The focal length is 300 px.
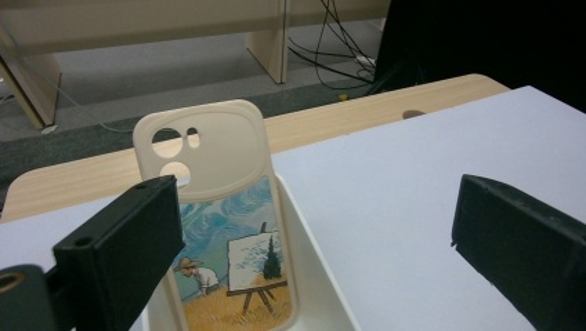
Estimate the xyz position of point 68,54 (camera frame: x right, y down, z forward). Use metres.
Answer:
(-1.474, -0.735, 1.954)

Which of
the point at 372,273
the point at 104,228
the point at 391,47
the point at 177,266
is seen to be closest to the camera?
the point at 104,228

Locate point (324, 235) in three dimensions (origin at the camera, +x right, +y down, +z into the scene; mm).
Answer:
(31, 68, 296)

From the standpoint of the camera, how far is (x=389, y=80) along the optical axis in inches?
57.18

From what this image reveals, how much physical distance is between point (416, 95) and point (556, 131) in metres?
0.21

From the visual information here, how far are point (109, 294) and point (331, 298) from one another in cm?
12.7

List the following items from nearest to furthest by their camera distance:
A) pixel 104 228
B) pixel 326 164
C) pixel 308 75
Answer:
pixel 104 228, pixel 326 164, pixel 308 75

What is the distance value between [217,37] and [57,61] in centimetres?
103.4

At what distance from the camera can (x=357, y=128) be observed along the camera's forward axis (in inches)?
17.99

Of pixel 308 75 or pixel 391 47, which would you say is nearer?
pixel 391 47

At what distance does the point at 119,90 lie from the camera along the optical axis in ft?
5.53

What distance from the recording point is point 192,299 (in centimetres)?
19.9

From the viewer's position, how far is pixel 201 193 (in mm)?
194

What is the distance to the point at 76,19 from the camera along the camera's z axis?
125.0 centimetres

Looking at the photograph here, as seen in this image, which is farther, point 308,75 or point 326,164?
point 308,75

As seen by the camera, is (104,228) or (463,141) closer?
(104,228)

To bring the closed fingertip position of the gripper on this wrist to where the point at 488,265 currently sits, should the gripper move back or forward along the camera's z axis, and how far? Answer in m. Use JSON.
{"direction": "back", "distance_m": 0.033}

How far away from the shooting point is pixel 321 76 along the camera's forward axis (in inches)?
74.06

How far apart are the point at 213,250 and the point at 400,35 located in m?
1.38

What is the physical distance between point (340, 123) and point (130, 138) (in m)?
1.24

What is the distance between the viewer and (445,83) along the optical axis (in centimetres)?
57.5

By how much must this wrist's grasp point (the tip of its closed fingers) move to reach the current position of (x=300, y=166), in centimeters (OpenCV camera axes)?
(0.0, -0.7, 25.0)

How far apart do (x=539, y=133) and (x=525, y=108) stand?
63 mm

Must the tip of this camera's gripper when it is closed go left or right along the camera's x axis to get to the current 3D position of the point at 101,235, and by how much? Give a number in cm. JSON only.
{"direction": "left", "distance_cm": 4.9}

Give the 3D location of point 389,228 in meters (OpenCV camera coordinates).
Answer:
(0.099, 0.064, 0.308)

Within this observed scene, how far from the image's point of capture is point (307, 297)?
0.20 meters

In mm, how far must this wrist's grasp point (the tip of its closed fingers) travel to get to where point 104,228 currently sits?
71
